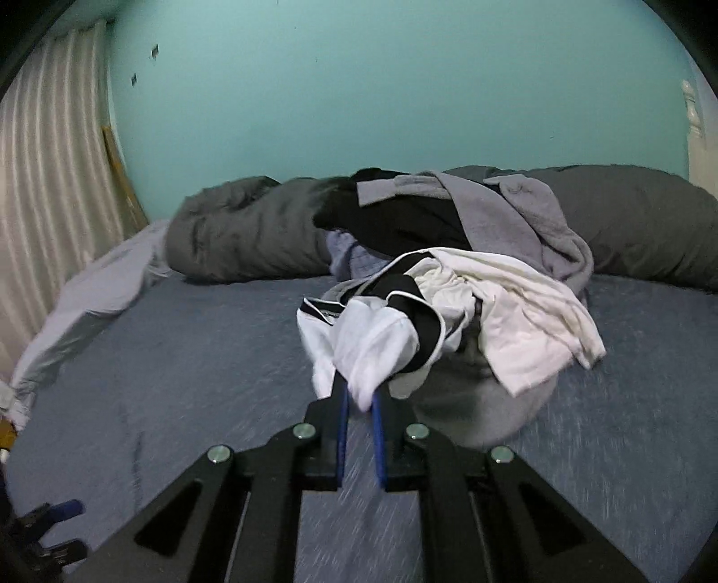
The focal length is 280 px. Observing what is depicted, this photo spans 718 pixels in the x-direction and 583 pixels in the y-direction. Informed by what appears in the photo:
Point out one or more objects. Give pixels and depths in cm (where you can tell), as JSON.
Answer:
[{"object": "pale pillow", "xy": [94, 300]}, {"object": "rolled dark grey duvet", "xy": [242, 238], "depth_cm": 65.9}]

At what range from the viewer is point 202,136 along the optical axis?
3.127 ft

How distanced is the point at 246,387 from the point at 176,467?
17.9 centimetres

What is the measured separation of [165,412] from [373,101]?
3.226ft

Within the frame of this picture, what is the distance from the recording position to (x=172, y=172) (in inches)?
44.31

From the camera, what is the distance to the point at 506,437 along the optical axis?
258mm

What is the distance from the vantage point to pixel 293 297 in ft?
1.969

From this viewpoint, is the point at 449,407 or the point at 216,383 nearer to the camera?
the point at 449,407

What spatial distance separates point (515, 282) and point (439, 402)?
0.556 feet

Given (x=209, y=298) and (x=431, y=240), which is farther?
(x=209, y=298)

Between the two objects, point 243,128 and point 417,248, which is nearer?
point 417,248

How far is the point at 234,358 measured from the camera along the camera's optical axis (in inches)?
18.52

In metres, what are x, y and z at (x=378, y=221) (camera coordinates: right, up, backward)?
(0.038, 0.162, -0.520)

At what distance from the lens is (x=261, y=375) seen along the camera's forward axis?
0.421 meters

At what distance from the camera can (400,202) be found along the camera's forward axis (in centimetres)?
51.3

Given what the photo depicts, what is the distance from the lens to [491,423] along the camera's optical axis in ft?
0.863

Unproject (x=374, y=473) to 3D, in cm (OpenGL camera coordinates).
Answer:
(1.8, -18.3, -26.3)

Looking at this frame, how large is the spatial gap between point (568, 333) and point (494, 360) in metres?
0.117
